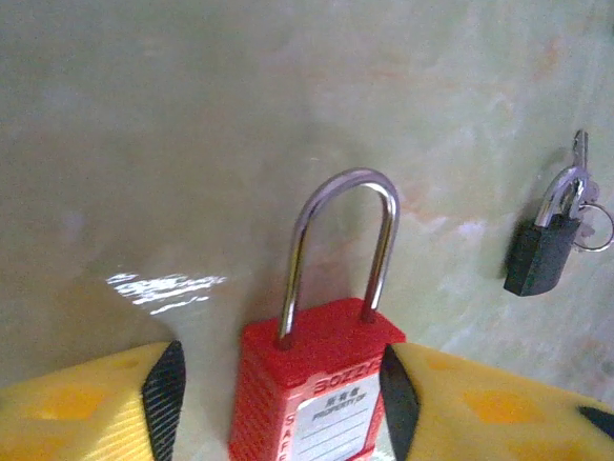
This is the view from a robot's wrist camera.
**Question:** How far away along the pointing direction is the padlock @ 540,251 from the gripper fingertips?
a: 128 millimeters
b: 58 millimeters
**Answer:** b

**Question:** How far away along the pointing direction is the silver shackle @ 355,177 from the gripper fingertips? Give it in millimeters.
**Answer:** 16 millimeters

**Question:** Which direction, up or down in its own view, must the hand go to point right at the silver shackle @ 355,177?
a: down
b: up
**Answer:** b

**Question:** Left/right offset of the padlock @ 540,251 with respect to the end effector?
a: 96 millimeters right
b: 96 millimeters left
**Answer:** a

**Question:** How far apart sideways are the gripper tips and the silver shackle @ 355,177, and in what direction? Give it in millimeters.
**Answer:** 16 millimeters right

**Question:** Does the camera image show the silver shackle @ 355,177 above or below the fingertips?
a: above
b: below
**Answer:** a

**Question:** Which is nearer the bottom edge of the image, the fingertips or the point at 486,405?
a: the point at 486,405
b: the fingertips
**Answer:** a

